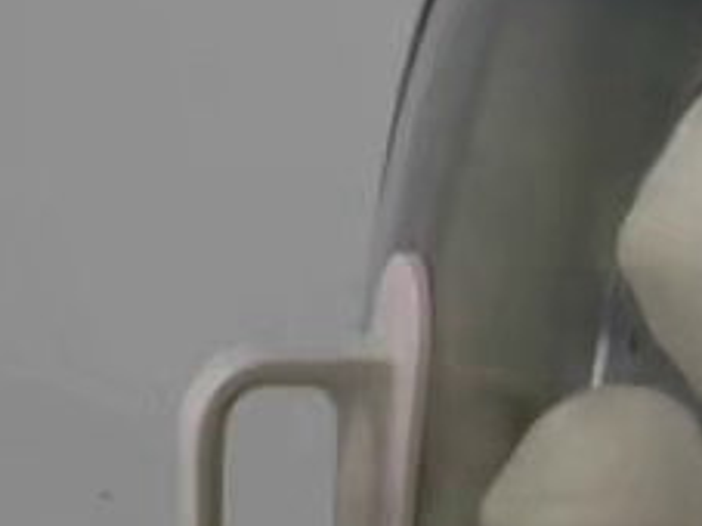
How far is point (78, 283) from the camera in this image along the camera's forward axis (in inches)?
19.24

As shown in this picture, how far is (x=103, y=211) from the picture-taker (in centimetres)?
48.9

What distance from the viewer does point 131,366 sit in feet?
1.626

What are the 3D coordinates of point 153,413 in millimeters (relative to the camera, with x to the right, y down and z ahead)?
(-99, 74, 499)

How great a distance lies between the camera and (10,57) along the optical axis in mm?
477

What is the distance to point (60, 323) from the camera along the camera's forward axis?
488mm

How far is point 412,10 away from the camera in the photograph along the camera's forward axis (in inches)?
20.13

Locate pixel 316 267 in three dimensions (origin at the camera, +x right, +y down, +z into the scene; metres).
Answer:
(-0.019, 0.003, 0.511)

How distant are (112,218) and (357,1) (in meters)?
0.155

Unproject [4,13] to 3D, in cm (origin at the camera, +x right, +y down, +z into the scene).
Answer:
(-16.5, -11.9, 47.6)

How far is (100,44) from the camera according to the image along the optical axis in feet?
1.593

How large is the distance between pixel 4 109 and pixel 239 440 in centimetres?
20.0

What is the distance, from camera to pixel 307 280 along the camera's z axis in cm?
51.1

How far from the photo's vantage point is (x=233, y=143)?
50.0cm

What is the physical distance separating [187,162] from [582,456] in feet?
0.873
